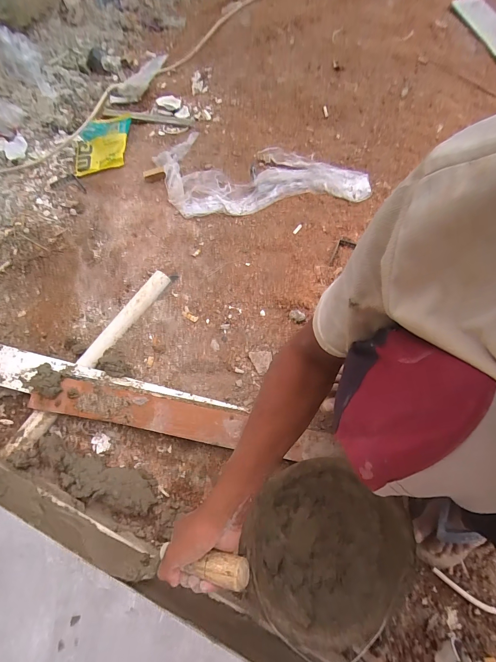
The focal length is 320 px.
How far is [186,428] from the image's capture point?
25.25 inches

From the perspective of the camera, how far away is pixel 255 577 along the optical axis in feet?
1.507

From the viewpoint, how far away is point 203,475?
64.7 cm

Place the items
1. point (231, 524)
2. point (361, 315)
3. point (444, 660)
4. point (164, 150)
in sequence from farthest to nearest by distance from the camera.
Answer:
point (164, 150) > point (444, 660) > point (231, 524) > point (361, 315)

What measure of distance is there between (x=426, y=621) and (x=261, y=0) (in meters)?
1.601

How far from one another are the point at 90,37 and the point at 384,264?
1563 mm

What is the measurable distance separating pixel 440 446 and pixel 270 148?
89.9cm

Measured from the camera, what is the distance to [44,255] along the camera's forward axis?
2.792 ft

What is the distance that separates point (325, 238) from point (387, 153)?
1.117ft

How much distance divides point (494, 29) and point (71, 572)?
5.557 feet

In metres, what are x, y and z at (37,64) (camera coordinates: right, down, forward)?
(-0.725, -0.918, 1.093)

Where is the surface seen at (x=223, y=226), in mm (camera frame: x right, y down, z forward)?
(-64, -273, 830)

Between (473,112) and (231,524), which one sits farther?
(473,112)

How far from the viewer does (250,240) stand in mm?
789

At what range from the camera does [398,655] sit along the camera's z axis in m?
0.565

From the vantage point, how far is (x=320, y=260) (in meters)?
0.790

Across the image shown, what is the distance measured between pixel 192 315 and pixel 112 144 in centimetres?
62.4

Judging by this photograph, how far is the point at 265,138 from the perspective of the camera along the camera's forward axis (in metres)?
0.954

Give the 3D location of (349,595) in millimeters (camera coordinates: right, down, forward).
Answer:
(163, 425, 510)

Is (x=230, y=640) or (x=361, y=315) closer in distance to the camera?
(x=361, y=315)

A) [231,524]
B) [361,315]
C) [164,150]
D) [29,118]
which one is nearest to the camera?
[361,315]

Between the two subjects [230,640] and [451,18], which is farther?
[451,18]

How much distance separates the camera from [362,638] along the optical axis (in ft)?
1.501
